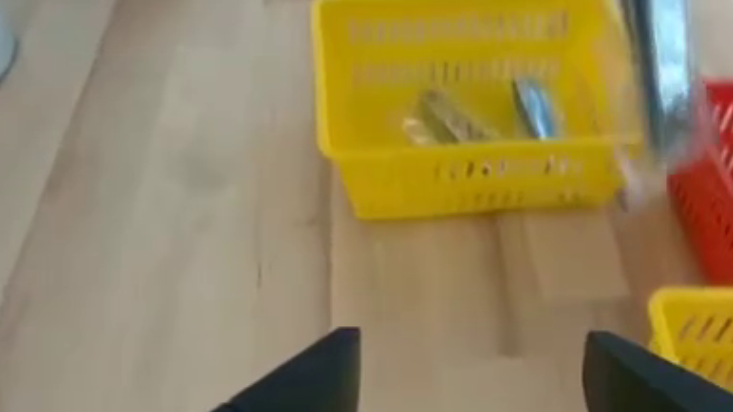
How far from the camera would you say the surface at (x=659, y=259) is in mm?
277 millimeters

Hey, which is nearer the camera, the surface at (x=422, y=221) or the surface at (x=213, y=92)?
The surface at (x=422, y=221)

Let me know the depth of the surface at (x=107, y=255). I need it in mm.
286 millimeters

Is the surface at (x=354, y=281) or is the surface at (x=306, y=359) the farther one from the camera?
The surface at (x=354, y=281)

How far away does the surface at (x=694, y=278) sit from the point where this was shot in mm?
269 millimeters

